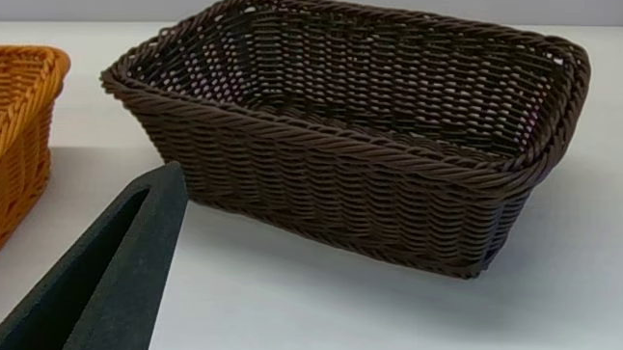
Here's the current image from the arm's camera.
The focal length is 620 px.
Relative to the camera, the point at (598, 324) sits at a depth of 33.5 cm.
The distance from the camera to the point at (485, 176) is 30.4 cm.
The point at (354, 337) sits 34.3 cm from the camera.
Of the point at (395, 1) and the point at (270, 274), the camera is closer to the point at (270, 274).
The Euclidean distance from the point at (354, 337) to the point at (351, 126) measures 20.7 cm.
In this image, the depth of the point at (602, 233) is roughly 39.3 cm.
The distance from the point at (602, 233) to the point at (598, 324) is 8.0 cm.
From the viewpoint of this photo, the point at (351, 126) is 50.4 cm away.
